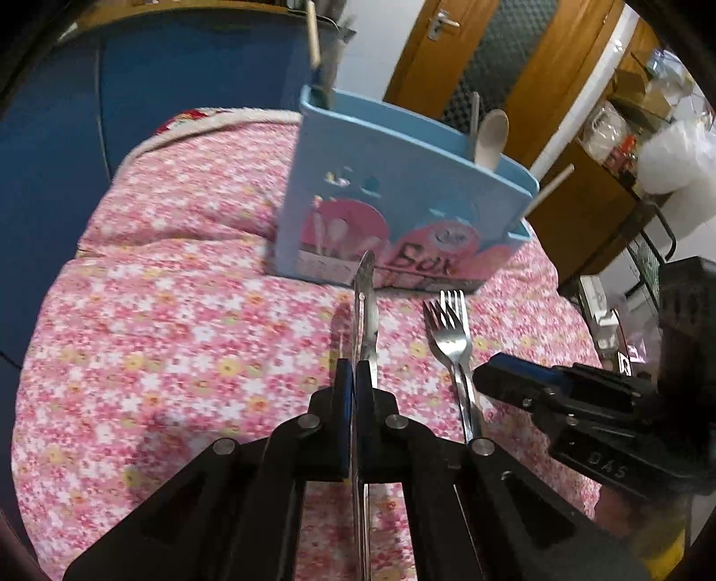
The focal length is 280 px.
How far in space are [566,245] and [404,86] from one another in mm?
1027

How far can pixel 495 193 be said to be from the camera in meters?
0.138

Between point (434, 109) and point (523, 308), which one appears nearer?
point (523, 308)

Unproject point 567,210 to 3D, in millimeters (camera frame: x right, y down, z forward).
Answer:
(887, -374, 870)

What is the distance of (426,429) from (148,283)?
0.181 m

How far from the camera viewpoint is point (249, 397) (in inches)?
5.23

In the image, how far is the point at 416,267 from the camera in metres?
0.185

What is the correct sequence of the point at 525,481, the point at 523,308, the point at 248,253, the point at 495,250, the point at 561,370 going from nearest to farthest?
the point at 525,481, the point at 561,370, the point at 495,250, the point at 248,253, the point at 523,308

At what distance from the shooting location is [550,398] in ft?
0.337

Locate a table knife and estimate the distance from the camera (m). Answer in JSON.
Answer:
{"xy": [367, 309], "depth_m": 0.136}

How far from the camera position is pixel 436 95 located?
1.032 metres

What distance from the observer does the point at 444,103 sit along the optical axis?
3.460ft

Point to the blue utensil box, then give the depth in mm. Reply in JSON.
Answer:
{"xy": [403, 197], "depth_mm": 140}

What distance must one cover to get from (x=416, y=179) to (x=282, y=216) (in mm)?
80

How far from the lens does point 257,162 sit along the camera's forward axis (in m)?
0.256

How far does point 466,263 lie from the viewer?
0.189m

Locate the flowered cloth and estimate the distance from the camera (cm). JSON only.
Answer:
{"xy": [179, 313], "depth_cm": 14.5}

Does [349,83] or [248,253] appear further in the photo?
[349,83]

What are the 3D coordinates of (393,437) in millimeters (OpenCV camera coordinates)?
(11, 41, 74)

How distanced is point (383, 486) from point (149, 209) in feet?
0.890
